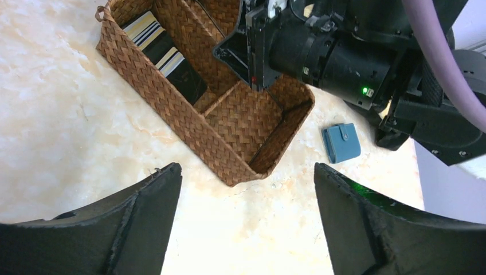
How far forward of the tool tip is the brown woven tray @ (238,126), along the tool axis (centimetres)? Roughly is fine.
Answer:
19 cm.
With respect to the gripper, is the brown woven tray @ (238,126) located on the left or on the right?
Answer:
Left.
